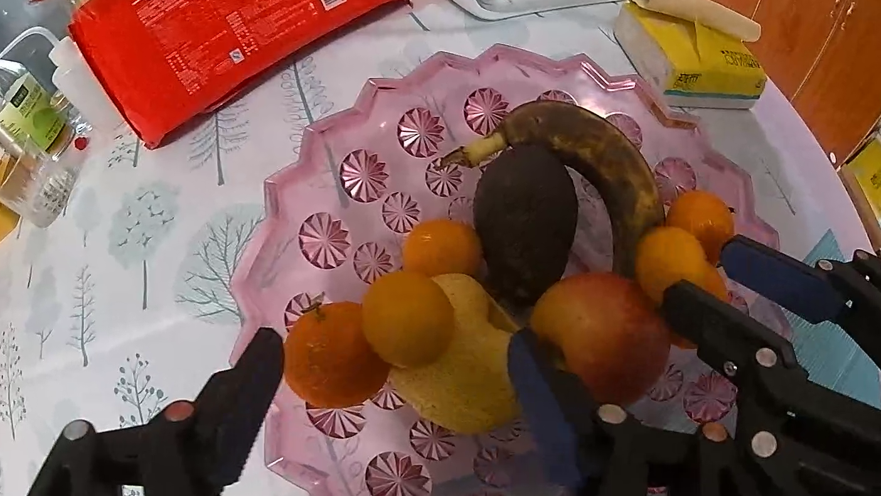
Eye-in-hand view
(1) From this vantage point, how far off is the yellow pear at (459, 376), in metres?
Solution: approximately 0.138 m
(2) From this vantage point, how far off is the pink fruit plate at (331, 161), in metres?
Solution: approximately 0.202 m
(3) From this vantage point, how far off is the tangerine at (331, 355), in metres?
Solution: approximately 0.133 m
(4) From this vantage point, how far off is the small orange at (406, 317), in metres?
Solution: approximately 0.123 m
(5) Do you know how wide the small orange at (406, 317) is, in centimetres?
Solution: approximately 3.1 cm
